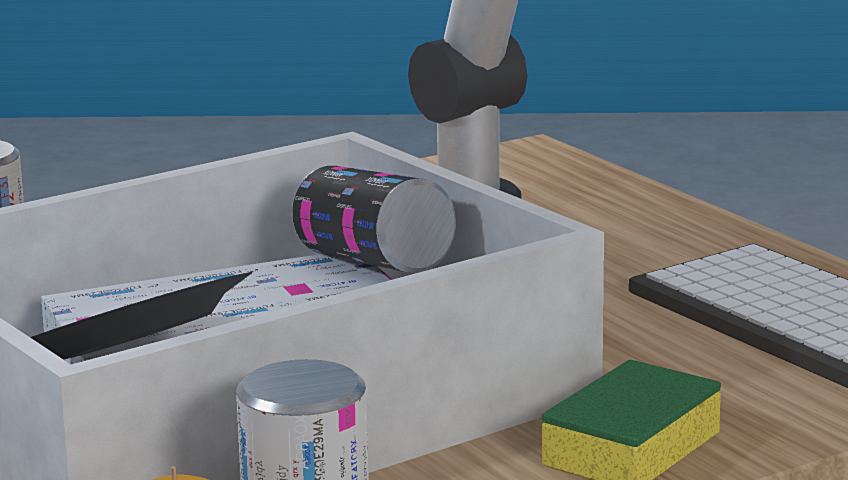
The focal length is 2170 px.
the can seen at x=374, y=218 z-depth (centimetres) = 149
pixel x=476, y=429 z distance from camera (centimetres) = 142
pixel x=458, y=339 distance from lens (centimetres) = 139
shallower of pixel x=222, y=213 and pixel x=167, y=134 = pixel x=222, y=213
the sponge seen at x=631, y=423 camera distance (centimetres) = 135
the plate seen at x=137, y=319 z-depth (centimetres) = 133
